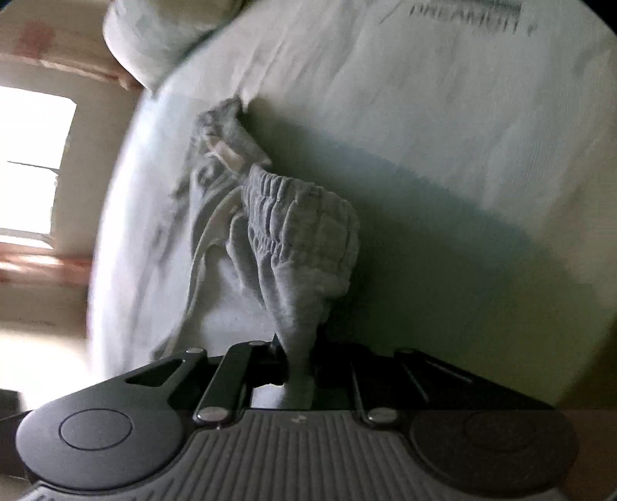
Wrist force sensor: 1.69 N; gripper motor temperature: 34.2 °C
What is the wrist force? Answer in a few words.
1.69 N
Could you tell me how far apart the point at pixel (93,127) and the pillow at pixel (154,42) really are in mm? Roughly is fine. Spell it out.
two thousand forty-one millimetres
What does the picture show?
A black gripper holds a bunched-up grey garment over a pale mattress, with a pillow and a bright window behind.
I'm trying to figure out if the point at (54,307) or the point at pixel (93,127) is closer to the camera. Which?
the point at pixel (93,127)
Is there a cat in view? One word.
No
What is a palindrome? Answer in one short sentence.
A palindrome is a word or phrase that reads the same forwards and backwards.
